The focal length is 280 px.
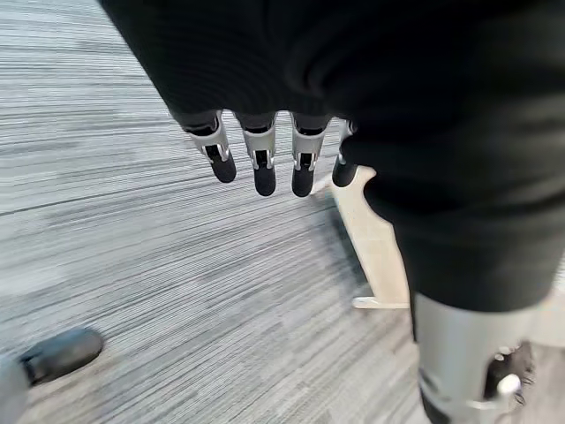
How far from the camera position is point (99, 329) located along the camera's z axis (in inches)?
19.12

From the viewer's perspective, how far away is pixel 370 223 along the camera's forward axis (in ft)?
2.380

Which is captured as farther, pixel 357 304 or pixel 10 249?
pixel 357 304

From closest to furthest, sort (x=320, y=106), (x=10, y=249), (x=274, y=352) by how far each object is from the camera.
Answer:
(x=320, y=106)
(x=10, y=249)
(x=274, y=352)

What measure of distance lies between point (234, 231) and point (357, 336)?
482 mm

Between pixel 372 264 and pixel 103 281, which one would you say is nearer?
pixel 103 281

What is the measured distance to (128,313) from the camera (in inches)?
20.24

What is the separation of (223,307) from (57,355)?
0.283 m

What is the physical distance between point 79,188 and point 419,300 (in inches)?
24.64

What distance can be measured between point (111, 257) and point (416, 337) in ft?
1.881

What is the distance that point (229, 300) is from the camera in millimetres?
620

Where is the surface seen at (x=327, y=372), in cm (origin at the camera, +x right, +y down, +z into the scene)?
(10.4, 38.1, 73.1)

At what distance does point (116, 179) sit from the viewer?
55.1 cm

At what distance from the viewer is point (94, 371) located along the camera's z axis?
47.1 centimetres

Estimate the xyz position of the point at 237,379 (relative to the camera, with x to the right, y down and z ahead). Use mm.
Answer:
(-110, 328, 600)

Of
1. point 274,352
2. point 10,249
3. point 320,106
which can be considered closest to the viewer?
point 320,106

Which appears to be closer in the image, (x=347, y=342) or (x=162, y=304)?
(x=162, y=304)

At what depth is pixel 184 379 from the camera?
0.545 meters

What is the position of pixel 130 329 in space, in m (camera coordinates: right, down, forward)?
(-0.292, 0.187, 0.510)

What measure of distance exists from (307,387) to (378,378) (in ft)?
0.918

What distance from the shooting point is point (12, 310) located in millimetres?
432

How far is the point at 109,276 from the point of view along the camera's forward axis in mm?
511

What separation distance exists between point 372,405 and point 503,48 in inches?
38.31
